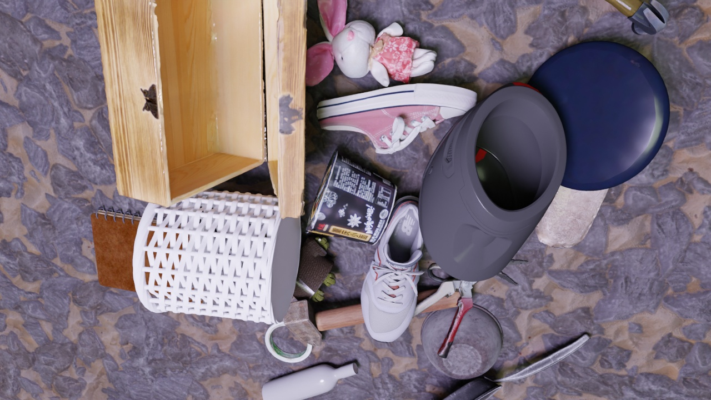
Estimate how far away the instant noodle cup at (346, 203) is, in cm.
79.8
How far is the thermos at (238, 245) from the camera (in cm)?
90.9
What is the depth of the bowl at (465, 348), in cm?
88.9
